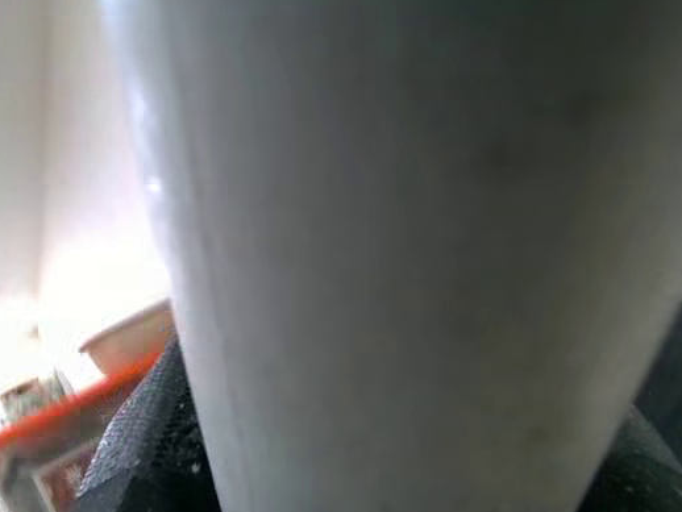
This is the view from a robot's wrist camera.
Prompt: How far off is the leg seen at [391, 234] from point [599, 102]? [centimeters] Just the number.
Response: 2.0

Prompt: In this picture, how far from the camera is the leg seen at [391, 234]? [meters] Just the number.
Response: 0.048

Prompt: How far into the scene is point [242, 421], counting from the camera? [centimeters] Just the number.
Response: 6.3

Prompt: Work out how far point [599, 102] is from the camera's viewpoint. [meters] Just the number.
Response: 0.044

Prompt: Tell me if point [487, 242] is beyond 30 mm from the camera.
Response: yes

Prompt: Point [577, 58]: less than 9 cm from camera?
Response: yes

